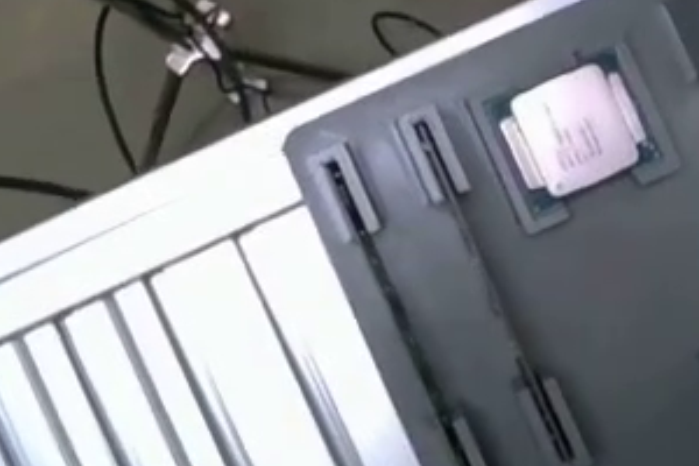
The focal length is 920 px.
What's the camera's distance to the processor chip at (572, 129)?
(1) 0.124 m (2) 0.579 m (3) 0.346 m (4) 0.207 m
(3) 0.346 m
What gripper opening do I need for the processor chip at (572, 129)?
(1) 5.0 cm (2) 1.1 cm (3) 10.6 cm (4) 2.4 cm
(1) 5.0 cm
